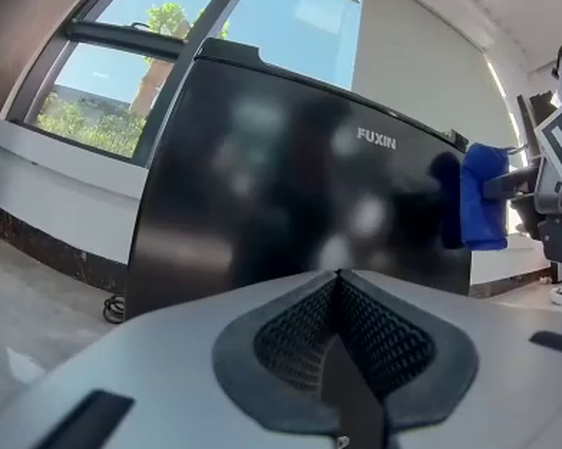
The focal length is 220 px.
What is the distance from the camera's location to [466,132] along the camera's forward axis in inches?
47.68

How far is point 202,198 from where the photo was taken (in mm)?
186

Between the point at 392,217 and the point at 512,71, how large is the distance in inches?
129.36

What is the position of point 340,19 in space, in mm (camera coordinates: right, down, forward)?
(354, -1451, 1063)

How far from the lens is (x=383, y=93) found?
1054mm

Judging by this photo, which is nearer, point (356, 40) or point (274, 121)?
point (274, 121)

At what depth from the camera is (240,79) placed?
0.600 ft

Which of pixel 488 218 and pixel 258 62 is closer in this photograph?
pixel 258 62

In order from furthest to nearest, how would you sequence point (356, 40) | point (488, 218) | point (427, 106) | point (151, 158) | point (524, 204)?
point (427, 106) → point (356, 40) → point (151, 158) → point (488, 218) → point (524, 204)

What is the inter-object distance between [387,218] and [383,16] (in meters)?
1.837

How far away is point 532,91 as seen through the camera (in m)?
1.276

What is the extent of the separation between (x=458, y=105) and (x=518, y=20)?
6.264ft

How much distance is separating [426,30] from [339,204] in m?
2.183

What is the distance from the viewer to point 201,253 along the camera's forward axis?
188 millimetres

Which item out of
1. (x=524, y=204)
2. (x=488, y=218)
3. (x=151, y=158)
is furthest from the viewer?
(x=151, y=158)

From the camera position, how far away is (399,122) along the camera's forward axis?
0.210 m

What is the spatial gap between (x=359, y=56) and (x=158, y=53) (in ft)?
3.863

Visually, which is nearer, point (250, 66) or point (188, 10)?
point (250, 66)

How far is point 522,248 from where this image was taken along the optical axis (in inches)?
40.49

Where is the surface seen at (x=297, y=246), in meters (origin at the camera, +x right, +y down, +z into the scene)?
(0.014, 0.019, 0.199)

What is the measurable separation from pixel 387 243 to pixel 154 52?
4.550 feet

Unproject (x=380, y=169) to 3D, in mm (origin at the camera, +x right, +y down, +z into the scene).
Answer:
(105, -55, 208)

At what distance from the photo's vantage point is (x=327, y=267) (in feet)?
0.669
